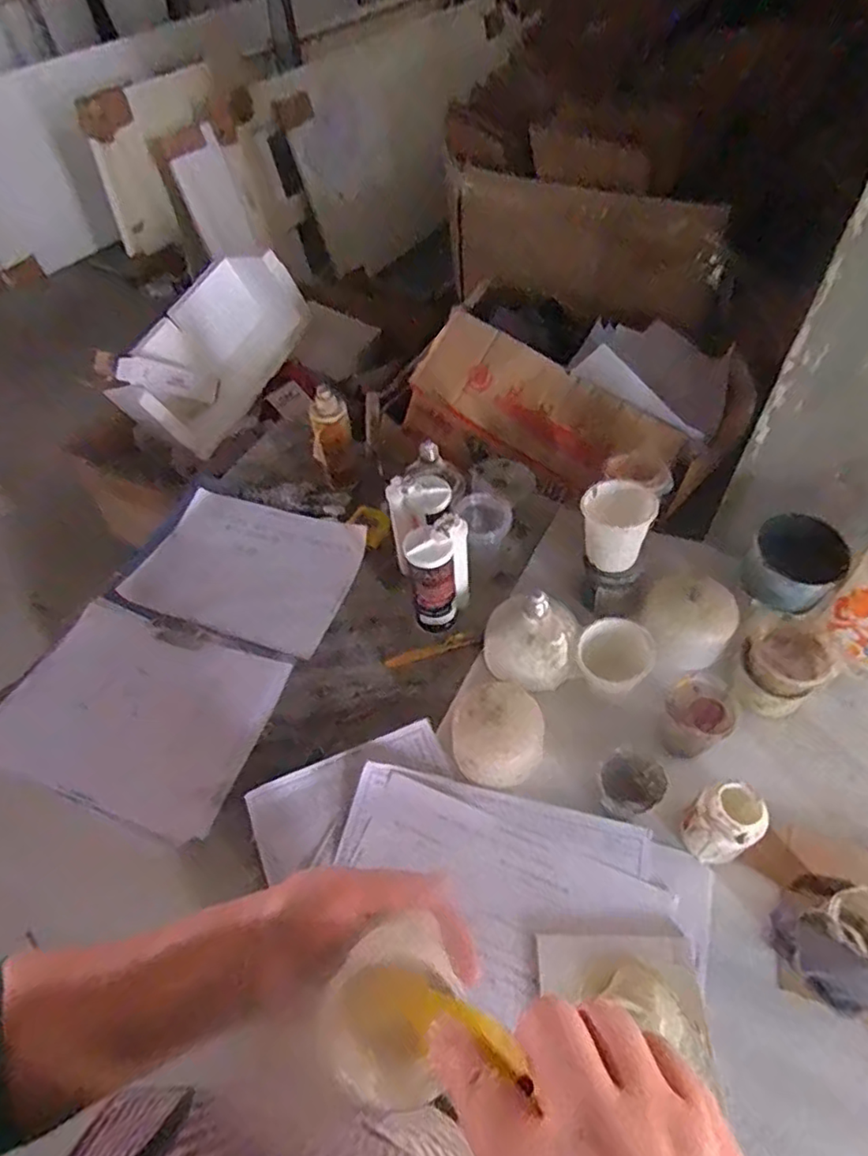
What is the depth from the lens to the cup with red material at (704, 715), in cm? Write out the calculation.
Edges: (696, 673), (696, 757)
True span across the view ≈ 8.7 cm
Span in the image = 757 - 673 = 84 px
Focal length ≈ 610 px
Distance = focal length * true span / span in the image = 610 * 8.7 / 84 = 63.2 cm
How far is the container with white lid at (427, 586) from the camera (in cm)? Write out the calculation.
Edges: (425, 525), (444, 631)
True span across the view ≈ 12.7 cm
Span in the image = sqrt((444 - 425)^2 + (631 - 525)^2) = 108 px
Distance = focal length * true span / span in the image = 610 * 12.7 / 108 = 71.7 cm
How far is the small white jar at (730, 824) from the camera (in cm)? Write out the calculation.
Edges: (691, 855), (755, 791)
True span across the view ≈ 8.4 cm
Span in the image = sqrt((755 - 691)^2 + (855 - 791)^2) = 91 px
Distance = focal length * true span / span in the image = 610 * 8.4 / 91 = 56.3 cm
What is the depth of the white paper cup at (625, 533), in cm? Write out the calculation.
Edges: (619, 479), (619, 574)
True span across the view ≈ 10.7 cm
Span in the image = 574 - 479 = 95 px
Distance = focal length * true span / span in the image = 610 * 10.7 / 95 = 68.7 cm
